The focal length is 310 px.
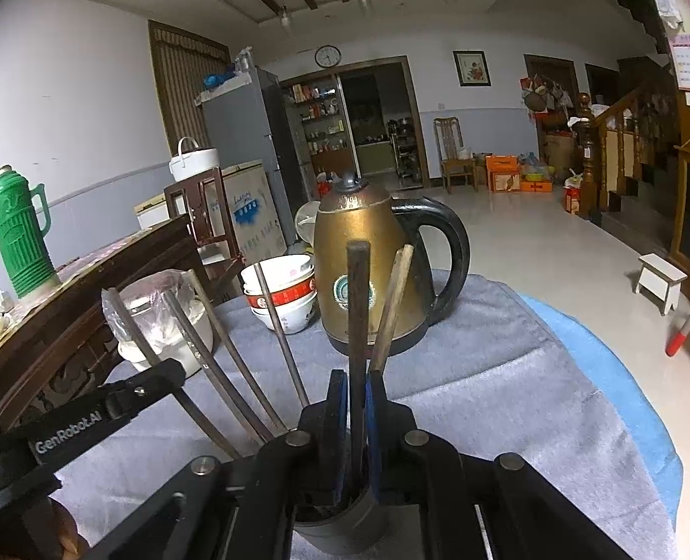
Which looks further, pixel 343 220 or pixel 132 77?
pixel 132 77

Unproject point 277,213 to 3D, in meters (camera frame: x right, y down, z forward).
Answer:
(-0.613, -0.614, 2.719)

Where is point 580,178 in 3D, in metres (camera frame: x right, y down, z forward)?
(2.265, -1.029, 2.220)

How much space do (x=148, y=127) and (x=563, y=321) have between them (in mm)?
2591

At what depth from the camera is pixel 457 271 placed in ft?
1.235

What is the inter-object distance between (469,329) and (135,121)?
7.946ft

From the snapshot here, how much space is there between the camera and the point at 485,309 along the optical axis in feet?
1.435

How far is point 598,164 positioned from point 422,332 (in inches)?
114.91

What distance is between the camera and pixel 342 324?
38.8cm

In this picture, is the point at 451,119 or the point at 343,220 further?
the point at 451,119

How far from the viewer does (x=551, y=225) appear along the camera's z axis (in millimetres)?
2243

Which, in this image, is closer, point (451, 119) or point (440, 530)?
point (440, 530)

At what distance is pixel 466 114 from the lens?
3.713 meters

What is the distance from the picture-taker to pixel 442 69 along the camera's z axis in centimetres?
347.3

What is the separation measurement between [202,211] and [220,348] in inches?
47.19

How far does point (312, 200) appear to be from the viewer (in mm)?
3605

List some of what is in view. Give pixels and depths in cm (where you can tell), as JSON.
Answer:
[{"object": "lighter wooden chopstick", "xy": [392, 305], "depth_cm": 16.7}, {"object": "dark square chopstick", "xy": [358, 325]}]

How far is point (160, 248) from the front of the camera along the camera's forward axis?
720 millimetres
